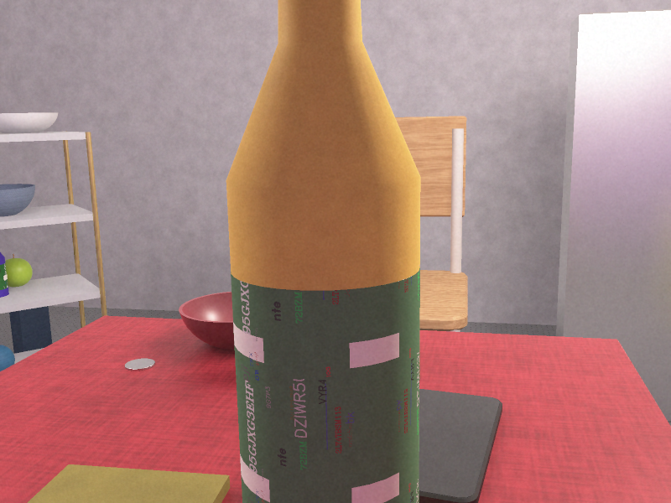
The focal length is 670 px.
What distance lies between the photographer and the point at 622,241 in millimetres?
1802

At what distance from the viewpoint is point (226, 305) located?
681 millimetres

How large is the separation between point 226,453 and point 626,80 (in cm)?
163.3

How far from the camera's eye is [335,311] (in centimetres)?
23.6

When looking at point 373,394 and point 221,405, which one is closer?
point 373,394

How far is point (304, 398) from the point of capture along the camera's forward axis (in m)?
0.243

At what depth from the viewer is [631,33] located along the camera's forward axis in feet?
5.573

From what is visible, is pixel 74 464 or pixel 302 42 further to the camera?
pixel 74 464

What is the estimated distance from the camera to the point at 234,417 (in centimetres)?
48.0

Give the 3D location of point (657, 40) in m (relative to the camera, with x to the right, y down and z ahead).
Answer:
(0.810, -0.531, 1.690)

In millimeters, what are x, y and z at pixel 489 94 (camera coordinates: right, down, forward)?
(600, -613, 2617)

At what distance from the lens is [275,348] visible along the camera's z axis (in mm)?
244

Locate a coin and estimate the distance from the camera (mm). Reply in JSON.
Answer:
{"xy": [139, 365], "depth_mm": 580}

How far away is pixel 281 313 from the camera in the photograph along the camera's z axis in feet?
0.786

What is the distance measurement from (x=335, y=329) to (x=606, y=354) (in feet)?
1.412

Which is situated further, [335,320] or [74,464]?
[74,464]

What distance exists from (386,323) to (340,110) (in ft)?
0.255
